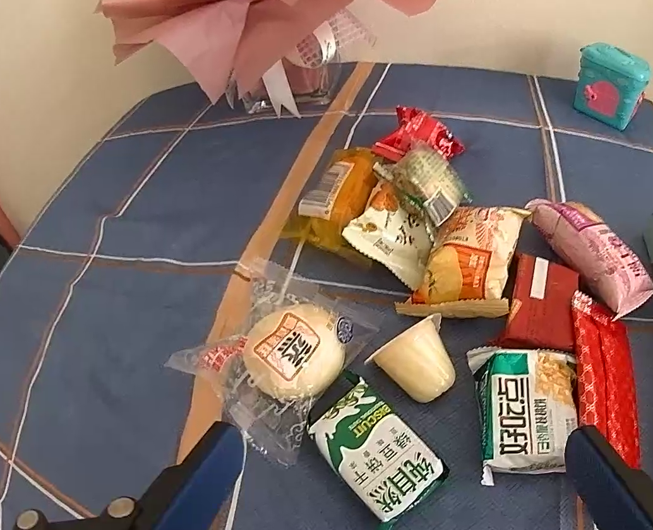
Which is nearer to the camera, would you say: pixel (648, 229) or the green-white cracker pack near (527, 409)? The green-white cracker pack near (527, 409)
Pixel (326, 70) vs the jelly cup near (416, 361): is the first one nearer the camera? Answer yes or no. No
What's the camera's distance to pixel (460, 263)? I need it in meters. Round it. 0.22 m
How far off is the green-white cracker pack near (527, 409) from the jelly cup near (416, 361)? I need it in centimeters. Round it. 6 cm
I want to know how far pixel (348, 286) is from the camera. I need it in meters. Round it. 0.26 m
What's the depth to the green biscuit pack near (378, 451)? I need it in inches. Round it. 6 in
